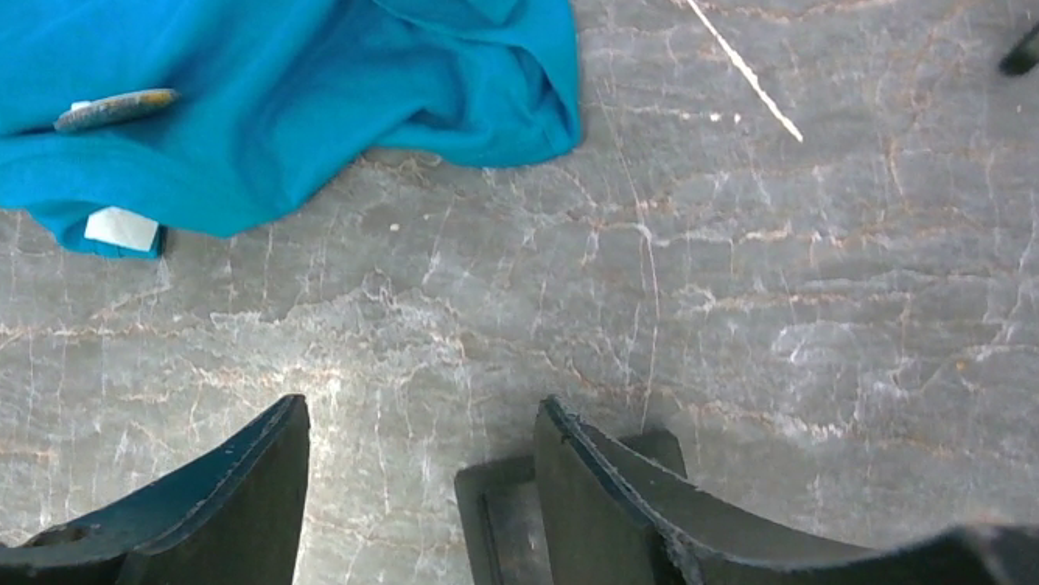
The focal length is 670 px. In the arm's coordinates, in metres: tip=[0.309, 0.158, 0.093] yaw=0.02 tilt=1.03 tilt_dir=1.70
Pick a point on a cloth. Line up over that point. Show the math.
Cloth: pixel (332, 56)
Going straight down, the gripper lands at: (468, 412)
Offset right in the image ≈ -0.046 m
Offset up in the image ≈ 0.127 m
Image right, in the arm's axes = (cos(yaw), sin(yaw)) = (cos(0.02), sin(0.02)) = (1.000, 0.020)
Image up, in the arm's axes = (-sin(yaw), cos(yaw)) = (-0.020, 1.000)
Move = offset right * image right + offset up * image up = -0.046 * (1.000, 0.020) + 0.127 * (-0.020, 1.000) = (-0.049, 0.126) m
New position = tip + move = (0.309, 0.158) + (-0.049, 0.126) = (0.260, 0.284) m
Distance to move = sqrt((-0.049)^2 + 0.126^2) = 0.135 m
Lined up before moving (within 0.02 m)? 0.135 >= 0.02, so no
